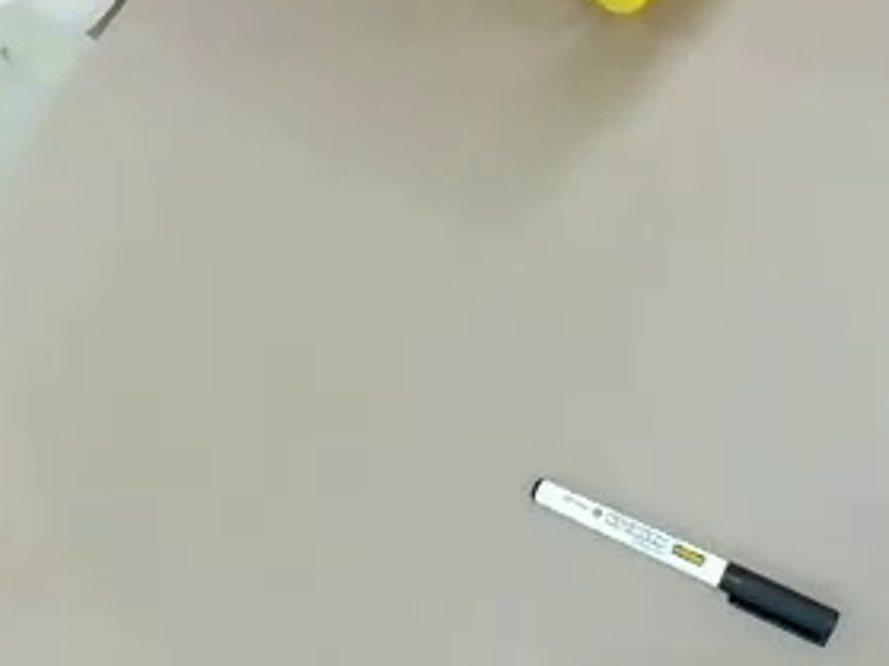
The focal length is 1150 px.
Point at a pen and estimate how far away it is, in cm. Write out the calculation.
Position in the image: (747, 584)
Opposite edges: (533, 487), (831, 630)
Size in the image = √((831 − 533)² + (630 − 487)²) = 331 px
True size ≈ 13.8 cm
Depth = focal length × true size / size in the image = 1150 × 13.8 / 331 = 47.9 cm
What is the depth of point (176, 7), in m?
0.57
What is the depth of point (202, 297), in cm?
55.6
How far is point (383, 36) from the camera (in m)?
0.53
